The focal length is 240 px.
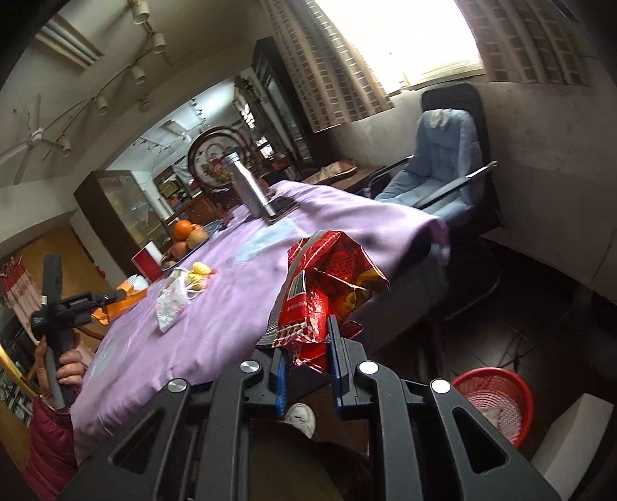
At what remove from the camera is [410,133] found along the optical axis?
102.7 centimetres

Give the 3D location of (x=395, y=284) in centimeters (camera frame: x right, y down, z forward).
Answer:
(9.1, 2.3, 24.3)

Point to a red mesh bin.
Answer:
(495, 404)

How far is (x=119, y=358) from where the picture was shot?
0.38m

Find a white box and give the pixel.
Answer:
(570, 442)

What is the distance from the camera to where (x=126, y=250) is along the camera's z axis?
7.038ft

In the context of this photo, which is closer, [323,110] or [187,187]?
[323,110]

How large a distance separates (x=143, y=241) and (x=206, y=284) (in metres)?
2.70

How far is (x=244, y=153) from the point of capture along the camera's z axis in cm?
76.1

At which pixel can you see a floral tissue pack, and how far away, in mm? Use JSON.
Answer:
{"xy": [171, 304], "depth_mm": 380}

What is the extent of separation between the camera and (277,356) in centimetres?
8.4

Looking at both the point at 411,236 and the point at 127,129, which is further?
the point at 127,129

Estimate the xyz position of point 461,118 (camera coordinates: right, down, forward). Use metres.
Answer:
(0.484, -0.463, 0.541)

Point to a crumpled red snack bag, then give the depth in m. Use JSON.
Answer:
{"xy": [324, 285], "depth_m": 0.142}

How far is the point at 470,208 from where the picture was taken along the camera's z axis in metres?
0.62

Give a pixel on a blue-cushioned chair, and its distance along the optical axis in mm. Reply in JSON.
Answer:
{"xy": [443, 173], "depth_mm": 820}

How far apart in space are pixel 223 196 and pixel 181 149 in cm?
487.0

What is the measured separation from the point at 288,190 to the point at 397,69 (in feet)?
2.58

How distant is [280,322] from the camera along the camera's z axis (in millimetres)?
104

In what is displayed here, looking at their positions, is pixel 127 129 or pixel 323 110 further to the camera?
pixel 127 129

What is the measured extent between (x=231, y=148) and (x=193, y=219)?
0.86 m

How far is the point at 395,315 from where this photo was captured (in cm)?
26.3
